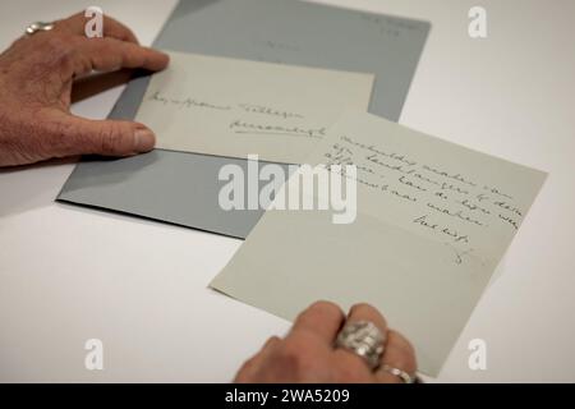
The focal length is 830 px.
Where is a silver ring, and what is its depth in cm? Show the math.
Location: (363, 341)
Endpoints: (344, 326), (381, 355)
Size in the image = √((381 − 344)² + (355 − 326)²) = 47 px
Physical size ≈ 2.4 cm
Distance = focal length × physical size ÷ size in the image = 830 × 2.4 ÷ 47 = 42.4 cm
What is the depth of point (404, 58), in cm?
59.6
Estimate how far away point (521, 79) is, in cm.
57.9
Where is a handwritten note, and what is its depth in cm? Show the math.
Location: (392, 234)
Endpoints: (214, 285), (538, 191)
Size in the image = √((538 − 214)² + (285 − 191)²) = 337 px
Physical size ≈ 19.9 cm
Distance = focal length × physical size ÷ size in the image = 830 × 19.9 ÷ 337 = 49.0 cm
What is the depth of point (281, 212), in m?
0.506
